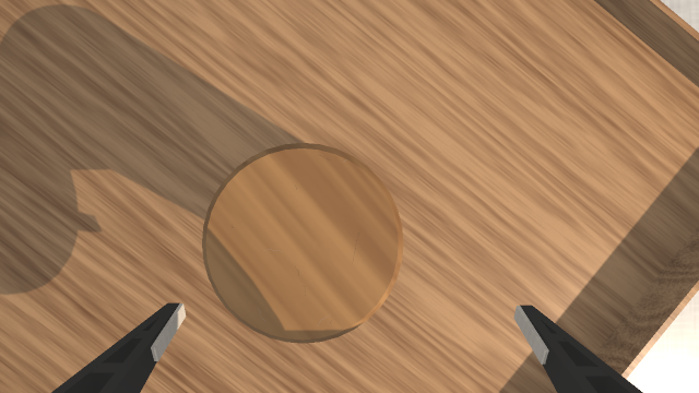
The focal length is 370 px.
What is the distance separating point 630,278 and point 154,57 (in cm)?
21.8

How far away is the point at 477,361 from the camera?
0.503ft

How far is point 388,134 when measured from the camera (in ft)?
0.495

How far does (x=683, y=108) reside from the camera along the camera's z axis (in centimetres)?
15.2

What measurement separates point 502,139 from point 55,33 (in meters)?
0.188

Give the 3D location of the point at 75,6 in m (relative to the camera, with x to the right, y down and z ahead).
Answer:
(-0.111, -0.077, 0.148)

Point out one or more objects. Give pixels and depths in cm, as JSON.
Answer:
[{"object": "cylinder", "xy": [303, 242], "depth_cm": 8.3}, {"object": "tray", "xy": [423, 93], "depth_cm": 15.1}]

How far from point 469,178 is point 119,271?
5.88 inches

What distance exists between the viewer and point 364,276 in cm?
8.3

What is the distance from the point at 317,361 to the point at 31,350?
11.8 cm

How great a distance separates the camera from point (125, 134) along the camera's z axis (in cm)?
15.0

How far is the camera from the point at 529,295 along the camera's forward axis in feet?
0.502

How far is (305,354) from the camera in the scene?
15.3cm

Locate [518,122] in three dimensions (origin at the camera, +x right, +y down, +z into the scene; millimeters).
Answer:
(70, -31, 152)

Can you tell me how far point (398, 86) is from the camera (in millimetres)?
151
